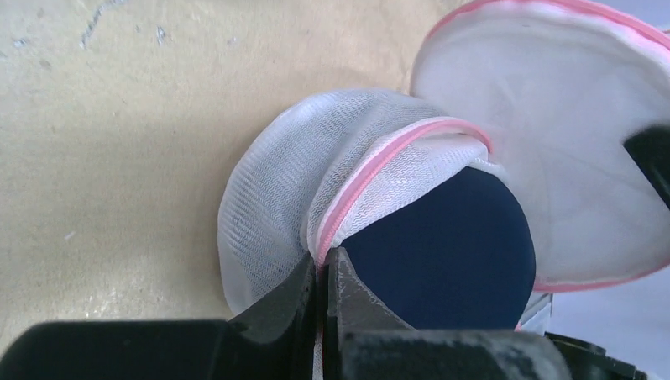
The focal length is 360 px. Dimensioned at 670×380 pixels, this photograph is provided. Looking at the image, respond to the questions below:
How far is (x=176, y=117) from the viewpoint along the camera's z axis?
0.597 ft

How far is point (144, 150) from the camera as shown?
17.3cm

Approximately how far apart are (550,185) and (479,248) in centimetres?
5.3

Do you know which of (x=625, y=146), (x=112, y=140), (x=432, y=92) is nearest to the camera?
(x=625, y=146)

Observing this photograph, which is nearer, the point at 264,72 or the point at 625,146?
the point at 625,146

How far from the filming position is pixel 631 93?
0.131 meters

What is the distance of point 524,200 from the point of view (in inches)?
7.67

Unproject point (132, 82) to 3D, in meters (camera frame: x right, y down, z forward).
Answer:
(-0.093, -0.049, 0.167)

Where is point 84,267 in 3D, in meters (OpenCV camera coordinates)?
(-0.110, 0.034, 0.160)

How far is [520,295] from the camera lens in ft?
0.576

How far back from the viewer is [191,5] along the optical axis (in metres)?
0.183

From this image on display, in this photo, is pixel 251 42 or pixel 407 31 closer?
pixel 251 42

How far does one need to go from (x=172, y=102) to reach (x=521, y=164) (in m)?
0.181

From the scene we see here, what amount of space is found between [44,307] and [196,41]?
0.138 metres

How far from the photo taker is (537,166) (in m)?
0.182

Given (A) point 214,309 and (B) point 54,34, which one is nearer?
(B) point 54,34

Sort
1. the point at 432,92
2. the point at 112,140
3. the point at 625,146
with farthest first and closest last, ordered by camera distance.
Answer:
the point at 432,92, the point at 112,140, the point at 625,146

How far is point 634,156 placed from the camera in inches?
5.43

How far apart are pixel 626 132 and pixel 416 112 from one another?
0.088 metres

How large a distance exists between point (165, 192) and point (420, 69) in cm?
14.8

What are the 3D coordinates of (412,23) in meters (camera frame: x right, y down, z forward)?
(0.067, -0.143, 0.311)

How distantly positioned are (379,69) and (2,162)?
0.233 meters

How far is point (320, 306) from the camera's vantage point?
0.104 m
